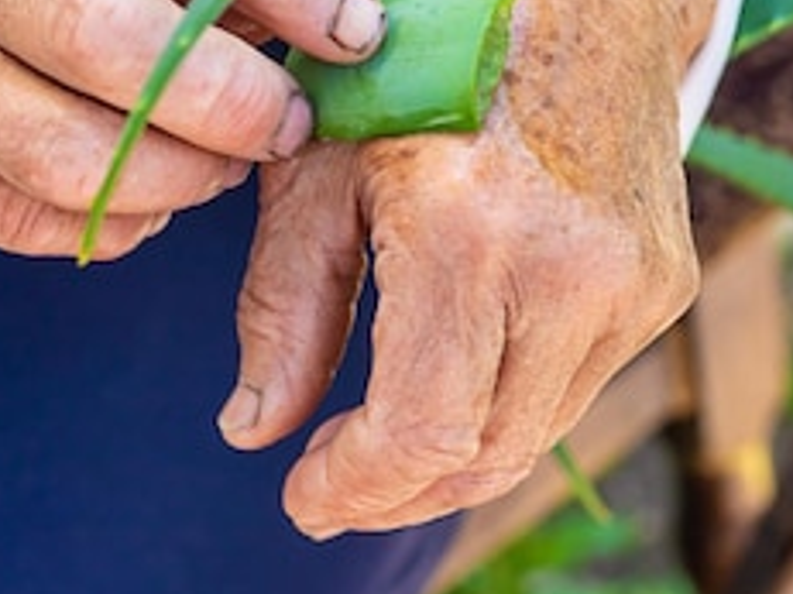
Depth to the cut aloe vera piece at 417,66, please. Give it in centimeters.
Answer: Roughly 73.9 cm.
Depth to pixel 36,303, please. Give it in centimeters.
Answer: Roughly 96.2 cm.
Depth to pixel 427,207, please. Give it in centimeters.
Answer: Roughly 72.9 cm.
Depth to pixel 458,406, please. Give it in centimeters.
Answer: Roughly 73.5 cm.
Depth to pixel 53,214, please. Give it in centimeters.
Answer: Roughly 76.9 cm.
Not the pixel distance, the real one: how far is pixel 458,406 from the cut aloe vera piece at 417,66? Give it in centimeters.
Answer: Roughly 7.2 cm.
